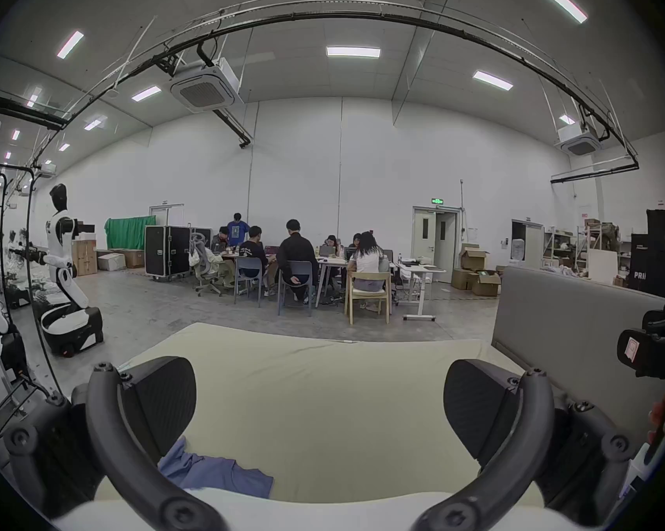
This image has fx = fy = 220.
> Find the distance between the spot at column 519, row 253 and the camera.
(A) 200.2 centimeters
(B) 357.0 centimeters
(B) 357.0 centimeters
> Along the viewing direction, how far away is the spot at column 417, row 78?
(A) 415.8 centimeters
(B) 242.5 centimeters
(A) 415.8 centimeters
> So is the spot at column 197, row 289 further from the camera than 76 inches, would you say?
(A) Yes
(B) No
(A) Yes
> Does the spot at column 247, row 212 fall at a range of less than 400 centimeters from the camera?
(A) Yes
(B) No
(B) No
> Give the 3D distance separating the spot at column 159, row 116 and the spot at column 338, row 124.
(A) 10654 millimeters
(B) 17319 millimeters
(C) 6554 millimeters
(C) 6554 millimeters
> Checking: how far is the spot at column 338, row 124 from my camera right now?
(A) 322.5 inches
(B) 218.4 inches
(B) 218.4 inches
